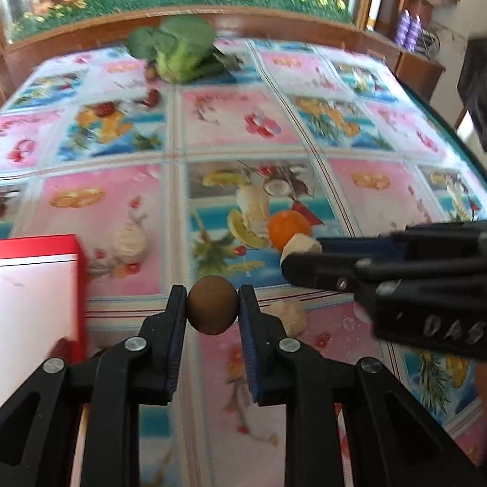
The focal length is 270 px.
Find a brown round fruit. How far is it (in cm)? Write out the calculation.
Pixel: (212, 302)
Edges: (212, 275), (212, 335)
Size in the image = 335 - 275 = 60 px
Physical size: about 2.6 cm
Depth = focal length * physical size / size in the image = 270 * 2.6 / 60 = 11.7 cm
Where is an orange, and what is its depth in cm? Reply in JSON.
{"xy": [285, 224], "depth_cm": 17.9}
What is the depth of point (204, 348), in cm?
15.4
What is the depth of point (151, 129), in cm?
28.0
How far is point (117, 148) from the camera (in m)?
0.26
